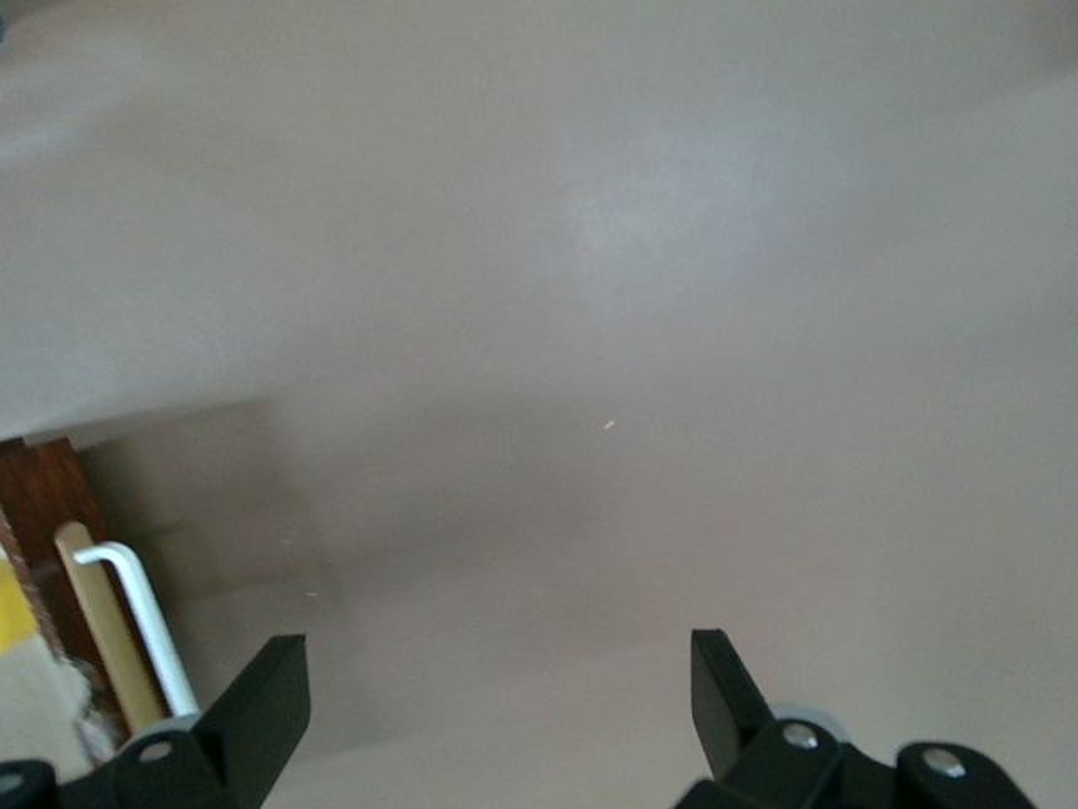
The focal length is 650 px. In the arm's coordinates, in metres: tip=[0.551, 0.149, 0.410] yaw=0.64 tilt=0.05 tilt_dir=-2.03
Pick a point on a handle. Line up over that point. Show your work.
Handle: pixel (145, 616)
Spot straight below the gripper: (548, 410)
Error right in the picture ~ -0.279 m
Error up in the picture ~ -0.120 m
Picture right, in the arm's axes = (cos(yaw), sin(yaw)) = (cos(0.64), sin(0.64)) = (0.802, 0.597)
Picture up, in the arm's axes = (-sin(yaw), cos(yaw)) = (-0.597, 0.802)
Move = error right * picture right + error up * picture up = -0.279 * (0.802, 0.597) + (-0.120) * (-0.597, 0.802) = (-0.152, -0.263) m
New position = tip + move = (0.551, 0.149) + (-0.152, -0.263) = (0.399, -0.114) m
Distance to move = sqrt((-0.152)**2 + (-0.263)**2) = 0.304 m
Lined up already (within 0.02 m)? 0.304 >= 0.02, so no
